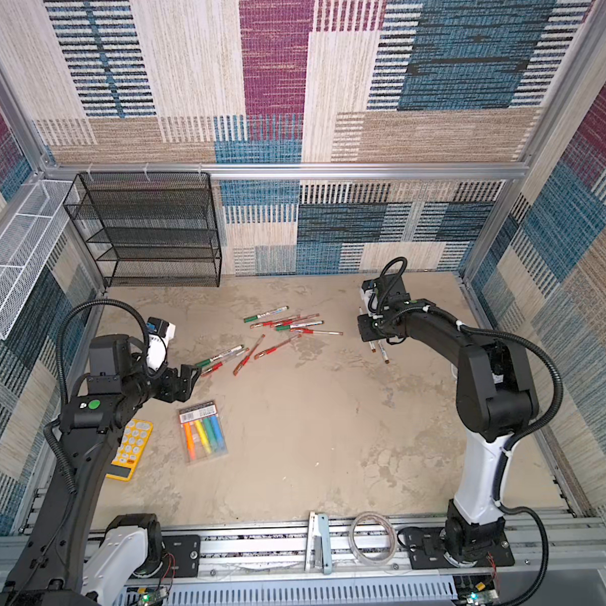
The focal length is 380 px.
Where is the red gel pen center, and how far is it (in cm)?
(287, 341), 107.5 cm
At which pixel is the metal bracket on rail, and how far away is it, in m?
(318, 552), 0.733 m
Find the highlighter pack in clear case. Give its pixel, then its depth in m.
(203, 432), 0.895 m
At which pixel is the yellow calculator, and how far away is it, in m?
(135, 438), 0.892 m
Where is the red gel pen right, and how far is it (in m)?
(302, 331), 1.081 m
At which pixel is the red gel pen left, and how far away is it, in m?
(219, 364), 1.021 m
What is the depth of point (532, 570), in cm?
73.5
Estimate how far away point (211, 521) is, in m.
0.792
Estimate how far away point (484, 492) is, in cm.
61.2
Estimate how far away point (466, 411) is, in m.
0.576
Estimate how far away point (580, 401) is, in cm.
82.4
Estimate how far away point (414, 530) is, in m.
0.746
